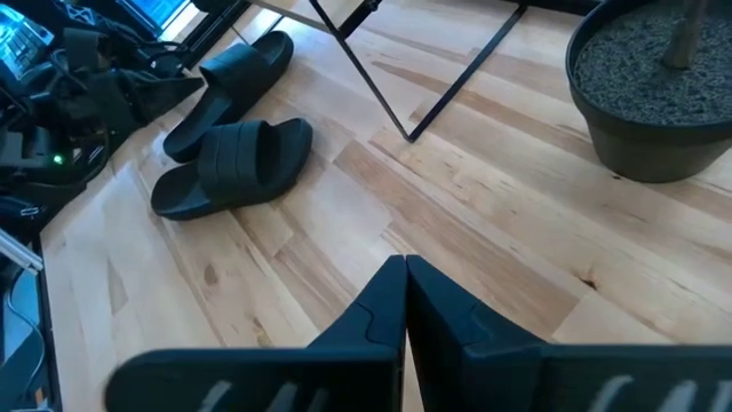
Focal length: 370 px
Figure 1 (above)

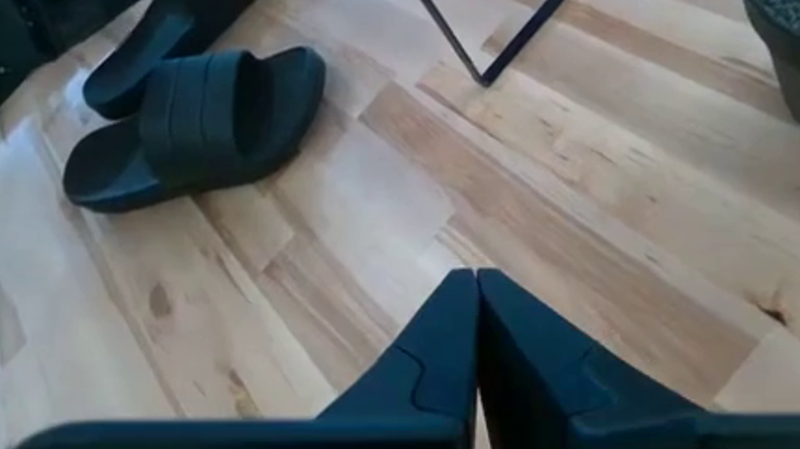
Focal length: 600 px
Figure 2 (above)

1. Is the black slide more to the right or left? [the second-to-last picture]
Left.
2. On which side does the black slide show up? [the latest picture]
Left.
